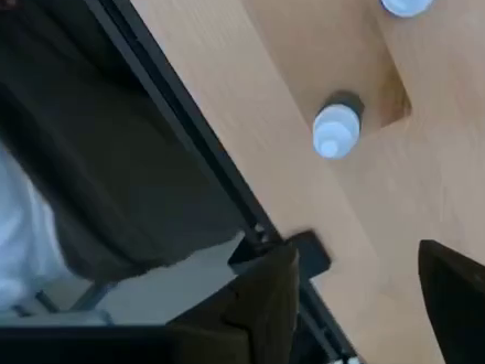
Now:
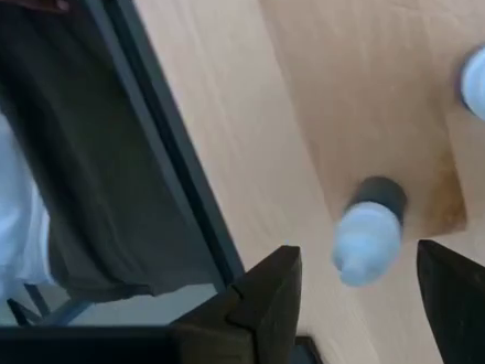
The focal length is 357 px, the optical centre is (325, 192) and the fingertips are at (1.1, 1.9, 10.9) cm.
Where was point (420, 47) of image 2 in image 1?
out of view
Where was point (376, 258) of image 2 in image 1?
[344, 139]
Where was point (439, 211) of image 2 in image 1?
[389, 104]
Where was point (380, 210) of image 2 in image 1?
[343, 108]
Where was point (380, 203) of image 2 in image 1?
[343, 104]
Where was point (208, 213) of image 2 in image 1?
[201, 131]
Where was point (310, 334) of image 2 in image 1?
[312, 229]
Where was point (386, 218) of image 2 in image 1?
[348, 113]
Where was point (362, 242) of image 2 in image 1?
[332, 129]
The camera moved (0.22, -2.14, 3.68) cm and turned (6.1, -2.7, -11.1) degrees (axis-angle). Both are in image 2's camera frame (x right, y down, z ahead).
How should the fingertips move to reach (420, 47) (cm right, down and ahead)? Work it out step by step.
Same point in image 1: out of view, so can't triangulate
Estimated depth ≈ 10.2 cm
Right of the camera = (x - centre x) × depth / focal length = (420 - 325) × 10.2 / 357 = 2.7 cm
Down from the camera = (y - centre y) × depth / focal length = (47 - 192) × 10.2 / 357 = -4.1 cm
Offset = (right, down, depth) - fingertips = (2.7, -4.1, 10.2) - (1.1, 1.9, 10.9) = (1.6, -6.0, -0.7) cm
Between the fingers? no
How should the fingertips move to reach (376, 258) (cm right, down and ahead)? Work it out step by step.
Same point in image 1: (344, 139)
Lens distortion: small
Corrected for the turn = (344, 139) rotated by (-6.1, 2.7, 11.1) degrees = (367, 183)
Parallax in y = 183 - 258 = -75 px
Pixels from centre = 183 - 192 = -9 px
Depth = (focal length × move down - pixels from centre × move ahead) / parallax = (357 × (-2.14) - (-9) × 3.68) / (-75) = (-763.98 - (-33.12)) / (-75) = -730.86 / (-75) = 9.7 cm
Right of the camera = (x - centre x) × depth / focal length = (376 - 325) × 9.7 / 357 = 1.4 cm
Down from the camera = (y - centre y) × depth / focal length = (258 - 192) × 9.7 / 357 = 1.8 cm
Offset = (right, down, depth) - fingertips = (1.4, 1.8, 9.7) - (1.1, 1.9, 10.9) = (0.3, -0.1, -1.2) cm
Between the fingers? yes
